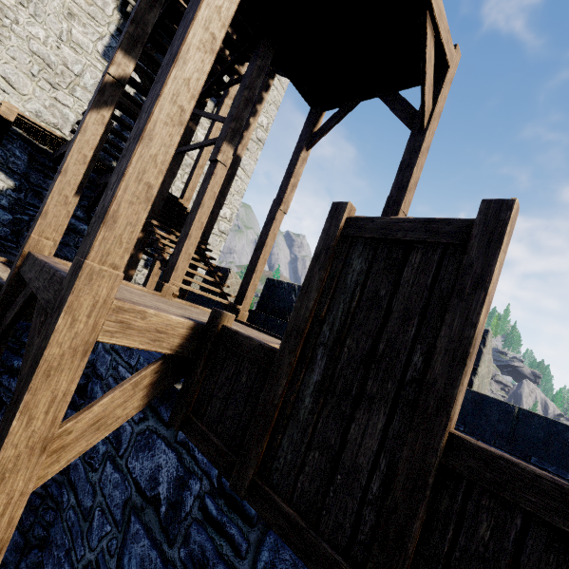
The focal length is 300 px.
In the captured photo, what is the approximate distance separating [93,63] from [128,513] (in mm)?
12740

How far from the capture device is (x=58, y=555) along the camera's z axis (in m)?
3.39

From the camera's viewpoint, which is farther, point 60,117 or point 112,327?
point 60,117

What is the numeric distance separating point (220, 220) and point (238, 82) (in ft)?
25.9

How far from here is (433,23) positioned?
489cm

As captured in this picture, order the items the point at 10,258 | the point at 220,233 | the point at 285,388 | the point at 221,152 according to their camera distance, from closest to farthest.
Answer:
the point at 285,388 < the point at 221,152 < the point at 10,258 < the point at 220,233

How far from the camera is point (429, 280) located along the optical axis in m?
1.75

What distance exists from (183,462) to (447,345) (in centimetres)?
235

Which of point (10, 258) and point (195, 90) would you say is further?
point (10, 258)

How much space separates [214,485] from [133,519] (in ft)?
3.83

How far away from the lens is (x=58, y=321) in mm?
2019

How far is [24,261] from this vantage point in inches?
159

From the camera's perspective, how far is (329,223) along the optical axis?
2.32 meters

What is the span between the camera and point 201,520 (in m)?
2.27

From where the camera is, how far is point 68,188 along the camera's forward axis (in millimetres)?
4353

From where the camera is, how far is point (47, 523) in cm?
372

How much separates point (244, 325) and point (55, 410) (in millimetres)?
4287

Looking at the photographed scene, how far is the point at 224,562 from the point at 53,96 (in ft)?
41.4

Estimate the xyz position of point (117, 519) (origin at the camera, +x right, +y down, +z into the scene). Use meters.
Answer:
(-1.64, 2.30, 2.92)

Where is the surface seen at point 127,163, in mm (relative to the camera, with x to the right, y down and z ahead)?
(-1119, -859, 2189)

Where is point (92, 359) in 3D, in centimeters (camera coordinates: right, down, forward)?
(-286, 112, 450)

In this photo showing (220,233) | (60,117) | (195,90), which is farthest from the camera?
(220,233)

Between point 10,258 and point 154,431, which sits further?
point 10,258
